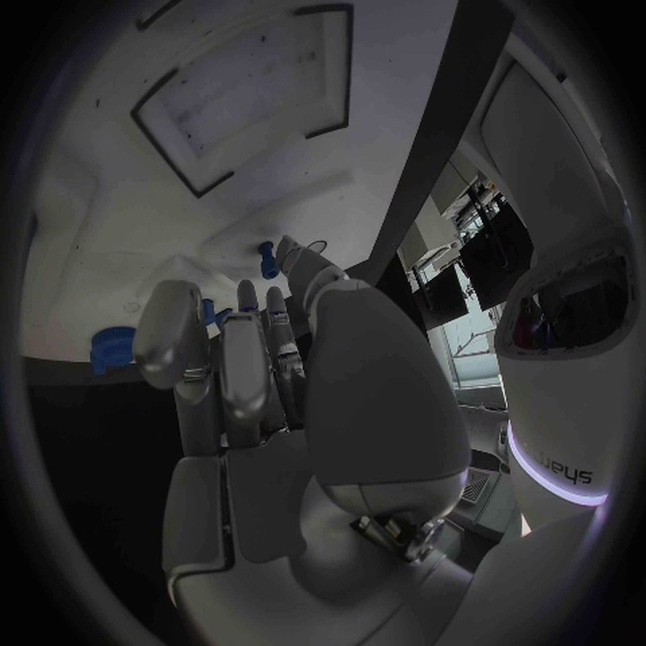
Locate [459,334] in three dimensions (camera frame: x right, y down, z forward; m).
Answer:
(2.709, 0.177, 2.869)

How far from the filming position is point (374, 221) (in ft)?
0.579

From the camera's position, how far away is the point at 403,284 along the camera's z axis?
140.7 centimetres

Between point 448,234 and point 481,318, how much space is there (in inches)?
77.37

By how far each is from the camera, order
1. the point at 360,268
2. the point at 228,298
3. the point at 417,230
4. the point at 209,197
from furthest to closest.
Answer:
the point at 417,230 > the point at 360,268 > the point at 228,298 > the point at 209,197

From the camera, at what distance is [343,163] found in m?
0.096

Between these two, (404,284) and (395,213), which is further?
(404,284)

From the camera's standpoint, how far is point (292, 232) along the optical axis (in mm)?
130

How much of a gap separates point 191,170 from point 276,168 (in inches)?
1.87

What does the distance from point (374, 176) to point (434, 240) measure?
1477 mm

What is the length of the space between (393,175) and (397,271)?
1444mm

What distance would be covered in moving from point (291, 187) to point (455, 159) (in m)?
1.031

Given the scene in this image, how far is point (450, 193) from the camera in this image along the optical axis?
2.296 feet

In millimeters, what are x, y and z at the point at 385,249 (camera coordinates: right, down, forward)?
(108, -95, 272)

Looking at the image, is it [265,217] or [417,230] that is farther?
[417,230]

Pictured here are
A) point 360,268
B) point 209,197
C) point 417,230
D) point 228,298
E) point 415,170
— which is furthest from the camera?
point 417,230

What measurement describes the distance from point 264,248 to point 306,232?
0.119 feet

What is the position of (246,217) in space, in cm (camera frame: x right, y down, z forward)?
(-4.4, -5.2, 10.0)

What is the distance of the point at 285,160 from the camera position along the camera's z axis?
0.080m

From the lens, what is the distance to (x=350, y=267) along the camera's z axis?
26.8 cm

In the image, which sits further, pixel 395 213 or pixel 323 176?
pixel 395 213

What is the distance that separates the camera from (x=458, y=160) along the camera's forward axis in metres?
0.589

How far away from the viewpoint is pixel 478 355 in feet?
8.574
